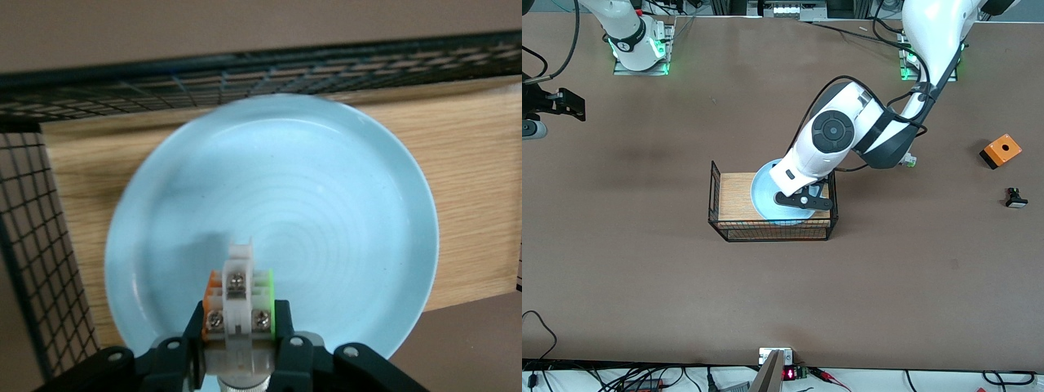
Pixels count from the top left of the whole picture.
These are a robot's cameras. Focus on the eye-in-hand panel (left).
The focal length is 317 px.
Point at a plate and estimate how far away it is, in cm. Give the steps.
Position in the image: (326, 212)
Opposite edges: (111, 222), (438, 228)
Span in pixels = sqrt((438 - 111)^2 + (228 - 222)^2) = 327 px
True span: about 18.3 cm
Distance from the camera = focal length * true span / span in pixels = 317 * 18.3 / 327 = 17.7 cm
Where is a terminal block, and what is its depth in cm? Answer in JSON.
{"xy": [239, 298], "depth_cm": 12.7}
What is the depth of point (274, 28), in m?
0.313
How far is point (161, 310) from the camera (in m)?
0.177
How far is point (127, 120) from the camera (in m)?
0.160
